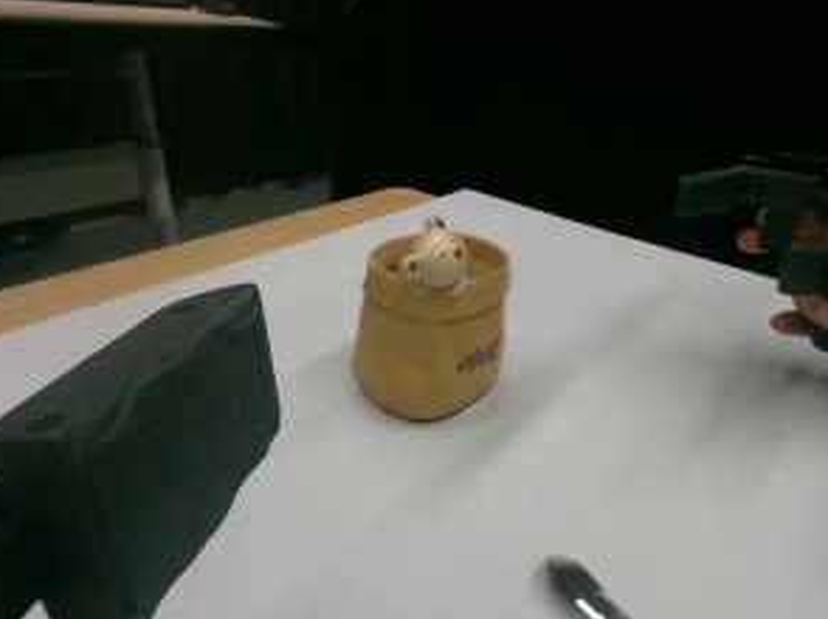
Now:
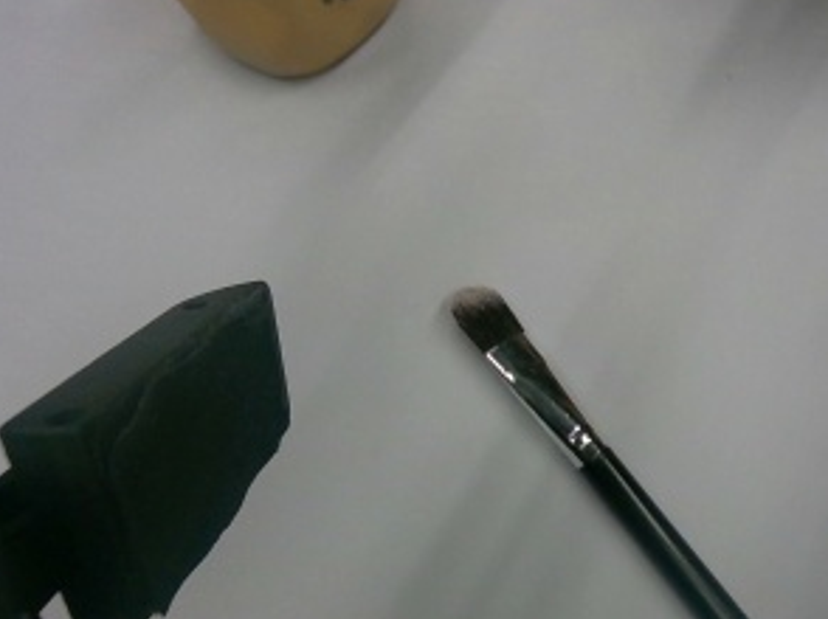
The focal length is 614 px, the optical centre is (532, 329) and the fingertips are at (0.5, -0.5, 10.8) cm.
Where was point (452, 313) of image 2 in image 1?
[545, 568]
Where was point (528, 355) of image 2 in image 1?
[611, 606]
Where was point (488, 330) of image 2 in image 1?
[575, 581]
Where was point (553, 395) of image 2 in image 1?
out of view
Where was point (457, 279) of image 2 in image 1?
[543, 551]
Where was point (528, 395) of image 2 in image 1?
out of view
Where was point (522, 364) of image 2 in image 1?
[607, 611]
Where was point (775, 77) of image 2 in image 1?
[754, 435]
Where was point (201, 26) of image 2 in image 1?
[361, 388]
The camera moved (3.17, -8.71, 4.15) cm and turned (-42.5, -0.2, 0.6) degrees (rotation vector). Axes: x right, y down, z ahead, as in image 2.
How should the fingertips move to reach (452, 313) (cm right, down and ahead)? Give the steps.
Same point in image 1: (545, 568)
Lens distortion: small
Without the rotation = (545, 568) rotated by (42.5, 0.2, -0.6) degrees = (547, 90)
Parallax in y = 90 - 313 = -223 px
Pixels from centre = 90 - 329 = -239 px
Depth = (focal length × move down - pixels from centre × move ahead) / parallax = (614 × (-8.71) - (-239) × 4.15) / (-223) = (-5347.94 - (-991.85)) / (-223) = -4356.09 / (-223) = 19.5 cm
Right of the camera = (x - centre x) × depth / focal length = (452 - 532) × 19.5 / 614 = -2.5 cm
Down from the camera = (y - centre y) × depth / focal length = (313 - 329) × 19.5 / 614 = -0.5 cm
Offset = (right, down, depth) - fingertips = (-2.5, -0.5, 19.5) - (0.5, -0.5, 10.8) = (-3.0, 0.0, 8.7) cm
If I closed now, would that point be between the fingertips? no
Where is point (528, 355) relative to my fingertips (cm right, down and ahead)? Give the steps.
Same point in image 1: (611, 606)
Lens distortion: small
Without the rotation = (611, 606) rotated by (42.5, 0.2, -0.6) degrees = (610, 126)
Parallax in y = 126 - 355 = -229 px
Pixels from centre = 126 - 329 = -203 px
Depth = (focal length × move down - pixels from centre × move ahead) / parallax = (614 × (-8.71) - (-203) × 4.15) / (-229) = (-5347.94 - (-842.45)) / (-229) = -4505.49 / (-229) = 19.7 cm
Right of the camera = (x - centre x) × depth / focal length = (528 - 532) × 19.7 / 614 = -0.1 cm
Down from the camera = (y - centre y) × depth / focal length = (355 - 329) × 19.7 / 614 = 0.8 cm
Offset = (right, down, depth) - fingertips = (-0.1, 0.8, 19.7) - (0.5, -0.5, 10.8) = (-0.6, 1.3, 8.9) cm
If I closed now, would that point be between the fingertips? no
